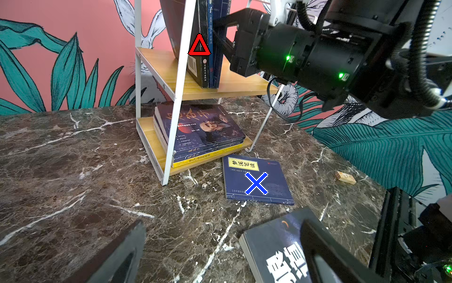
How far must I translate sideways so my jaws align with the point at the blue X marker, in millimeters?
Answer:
100 right
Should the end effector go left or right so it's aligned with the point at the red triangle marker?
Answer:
left
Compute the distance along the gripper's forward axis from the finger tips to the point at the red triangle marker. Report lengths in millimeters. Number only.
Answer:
202
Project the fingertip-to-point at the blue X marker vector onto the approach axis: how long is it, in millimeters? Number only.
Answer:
266
